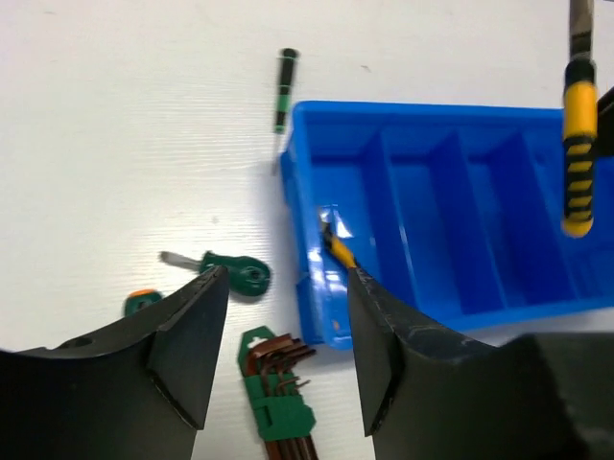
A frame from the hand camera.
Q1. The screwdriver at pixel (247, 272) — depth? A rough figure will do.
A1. approximately 31 centimeters

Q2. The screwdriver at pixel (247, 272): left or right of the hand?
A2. left

